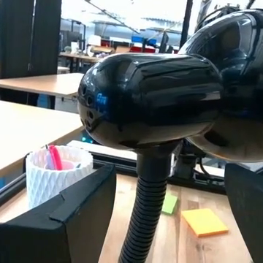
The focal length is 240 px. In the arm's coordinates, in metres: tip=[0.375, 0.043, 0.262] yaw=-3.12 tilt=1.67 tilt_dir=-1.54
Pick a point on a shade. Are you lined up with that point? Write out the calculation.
Shade: pixel (259, 80)
Spot straight below the gripper: (173, 174)
Offset right in the picture ≈ 0.041 m
Offset up in the picture ≈ 0.025 m
Picture right, in the arm's axes = (cos(yaw), sin(yaw)) = (cos(-3.12), sin(-3.12)) = (-1.000, -0.022)
Picture up, in the arm's axes = (-sin(yaw), cos(yaw)) = (0.022, -1.000)
Move = offset right * picture right + offset up * picture up = 0.041 * (-1.000, -0.022) + 0.025 * (0.022, -1.000) = (-0.040, -0.026) m
Target = tip + move = (0.375, 0.043) + (-0.040, -0.026) = (0.335, 0.017) m
Length of the move = sqrt((-0.040)^2 + (-0.026)^2) = 0.048 m
Lined up (within 0.02 m)? 0.048 >= 0.02, so no
